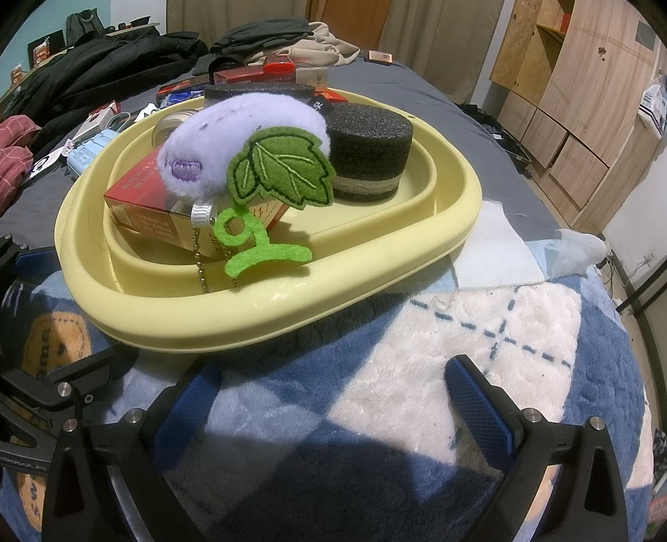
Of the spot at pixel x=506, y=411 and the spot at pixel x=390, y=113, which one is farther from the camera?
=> Farther: the spot at pixel x=390, y=113
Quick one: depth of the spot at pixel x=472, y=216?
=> Maybe 11.6 cm.
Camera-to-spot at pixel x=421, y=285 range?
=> The depth is 13.1 cm.
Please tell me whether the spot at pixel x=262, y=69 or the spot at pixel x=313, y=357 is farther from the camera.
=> The spot at pixel x=262, y=69 is the more distant one.
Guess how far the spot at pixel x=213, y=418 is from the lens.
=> It's about 8.9 cm away.
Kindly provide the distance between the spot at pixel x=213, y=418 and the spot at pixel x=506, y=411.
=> That's roughly 10.7 cm.
